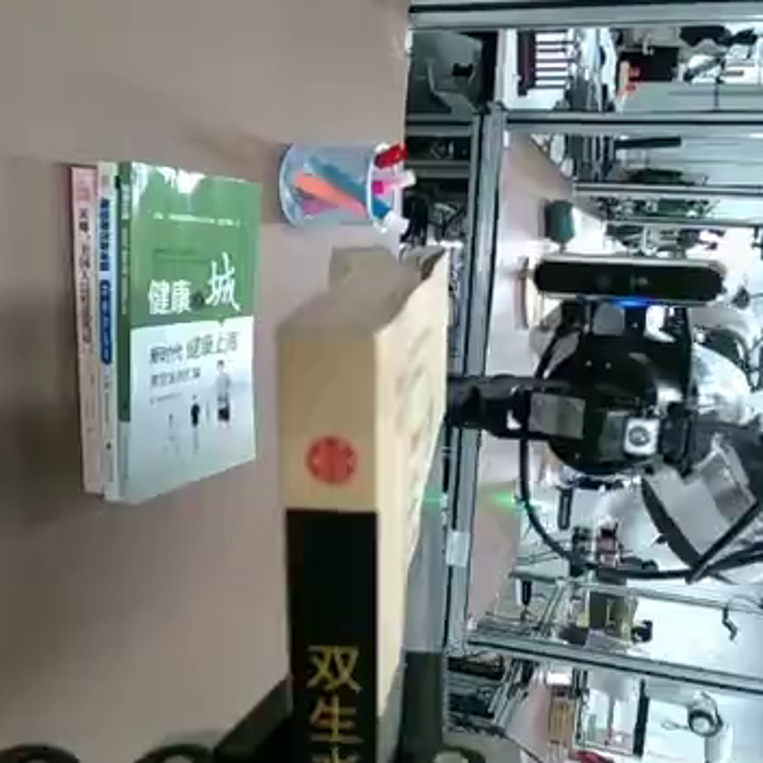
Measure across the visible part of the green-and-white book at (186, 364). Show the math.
Physical size ≈ 23.6 cm
Edges: (185, 485), (188, 173)
Apparent size = √((188 − 185)² + (485 − 173)²) = 312 px
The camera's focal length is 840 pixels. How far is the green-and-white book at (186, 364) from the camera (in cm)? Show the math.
Distance = focal length × physical size / apparent size = 840 × 23.6 / 312 = 63.5 cm
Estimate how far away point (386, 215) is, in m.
0.838
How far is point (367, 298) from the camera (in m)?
0.106
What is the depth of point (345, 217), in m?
0.853
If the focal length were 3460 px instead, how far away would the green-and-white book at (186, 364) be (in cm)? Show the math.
Distance = focal length × physical size / apparent size = 3460 × 23.6 / 312 = 261.7 cm
